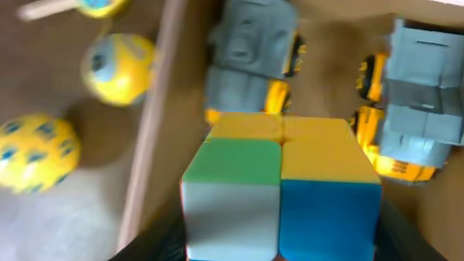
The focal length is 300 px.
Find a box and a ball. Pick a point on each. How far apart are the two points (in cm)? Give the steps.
Box: at (348, 3), depth ≈ 18.0 cm
Ball: at (32, 153), depth ≈ 23.5 cm
Gap across the image ≈ 25.7 cm
Depth gap = 23.5 − 18.0 = 5.5 cm
Total distance = √(gap across the image² + depth gap²) = √(25.7² + 5.5²) = 26.3 cm
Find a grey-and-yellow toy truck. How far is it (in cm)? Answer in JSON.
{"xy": [254, 39], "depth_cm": 18.6}
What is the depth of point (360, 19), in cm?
20.5
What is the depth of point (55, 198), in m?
0.296
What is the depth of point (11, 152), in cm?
22.9
